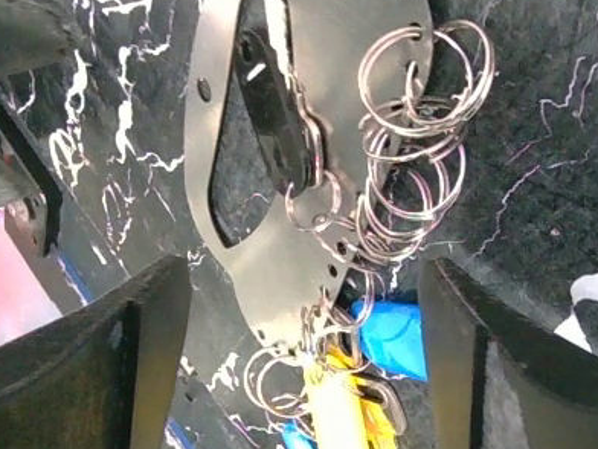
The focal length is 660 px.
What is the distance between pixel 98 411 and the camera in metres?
0.09

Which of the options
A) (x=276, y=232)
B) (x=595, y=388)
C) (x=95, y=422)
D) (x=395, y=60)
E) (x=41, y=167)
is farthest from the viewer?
(x=41, y=167)

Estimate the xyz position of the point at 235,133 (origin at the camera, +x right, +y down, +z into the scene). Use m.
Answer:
(-0.020, -0.029, 0.211)

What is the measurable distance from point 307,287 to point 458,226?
0.07 m

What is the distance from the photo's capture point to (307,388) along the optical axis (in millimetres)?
225

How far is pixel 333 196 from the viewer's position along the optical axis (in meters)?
0.18

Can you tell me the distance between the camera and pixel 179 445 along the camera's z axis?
370 millimetres

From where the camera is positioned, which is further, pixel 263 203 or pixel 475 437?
pixel 263 203

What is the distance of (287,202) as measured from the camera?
201 millimetres

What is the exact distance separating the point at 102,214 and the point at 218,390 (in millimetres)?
99

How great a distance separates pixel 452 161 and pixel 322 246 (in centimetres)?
5.9

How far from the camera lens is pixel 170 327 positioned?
0.13 meters

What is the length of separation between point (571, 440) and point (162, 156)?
0.21m

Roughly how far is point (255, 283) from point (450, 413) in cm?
12.9

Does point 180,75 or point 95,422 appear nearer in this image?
point 95,422

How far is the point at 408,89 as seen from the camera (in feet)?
0.49

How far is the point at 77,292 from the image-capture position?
394mm

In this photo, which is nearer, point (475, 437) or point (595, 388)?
point (595, 388)

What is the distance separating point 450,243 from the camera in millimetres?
161

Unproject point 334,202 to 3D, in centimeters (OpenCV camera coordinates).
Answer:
(1.0, -0.6, 18.6)

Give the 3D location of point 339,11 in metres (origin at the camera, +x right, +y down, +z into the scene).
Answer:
(0.010, -0.051, 0.156)

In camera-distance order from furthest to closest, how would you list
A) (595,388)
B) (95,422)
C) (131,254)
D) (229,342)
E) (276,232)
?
(131,254), (229,342), (276,232), (95,422), (595,388)

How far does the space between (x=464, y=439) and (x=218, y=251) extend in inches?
6.12
